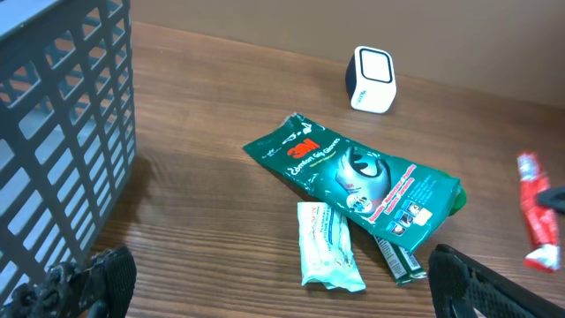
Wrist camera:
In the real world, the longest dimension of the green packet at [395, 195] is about 290 mm.
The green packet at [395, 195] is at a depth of 366 mm.
